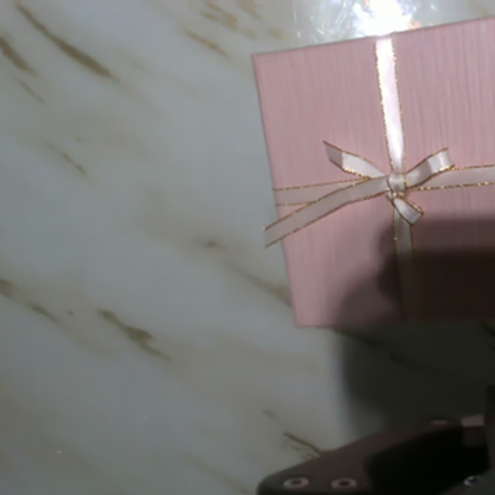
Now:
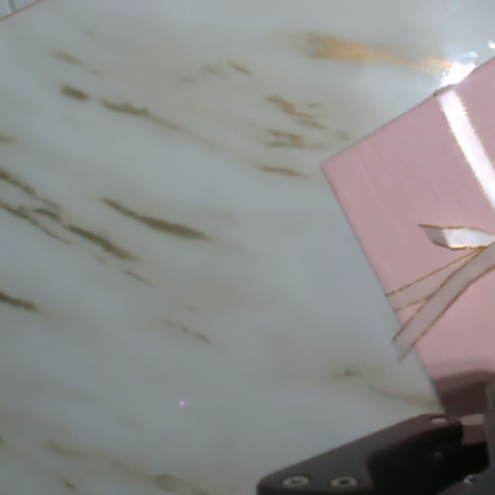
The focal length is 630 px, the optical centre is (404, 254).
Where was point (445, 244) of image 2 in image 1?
[339, 164]
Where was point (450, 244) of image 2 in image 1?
[344, 166]
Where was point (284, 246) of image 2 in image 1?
[188, 113]
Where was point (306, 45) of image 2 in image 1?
out of view
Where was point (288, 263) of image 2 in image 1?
[187, 129]
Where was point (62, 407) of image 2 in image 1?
out of view
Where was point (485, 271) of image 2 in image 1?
[364, 198]
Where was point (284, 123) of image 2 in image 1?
out of view
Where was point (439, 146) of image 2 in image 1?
[362, 81]
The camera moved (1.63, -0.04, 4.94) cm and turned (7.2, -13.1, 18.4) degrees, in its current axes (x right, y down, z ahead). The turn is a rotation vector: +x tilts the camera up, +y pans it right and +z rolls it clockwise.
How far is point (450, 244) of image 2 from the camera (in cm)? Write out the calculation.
Match in image 1: (344, 166)
Lens distortion: small
Corrected for the turn = (344, 166) rotated by (-7.2, 13.1, -18.4) degrees = (474, 245)
Disparity in x = 474 - 450 = 24 px
Pixels from centre = 474 - 404 = 70 px
Depth = (focal length * move right - pixels from centre * move ahead) / disparity = (630 * 1.63 - 70 * 4.94) / 24 = (1026.9 - 345.8) / 24 = 681.1 / 24 = 28.4 cm
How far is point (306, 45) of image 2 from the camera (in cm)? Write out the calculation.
Match in image 1: out of view, so can't triangulate
Depth by eye ≈ 36.2 cm
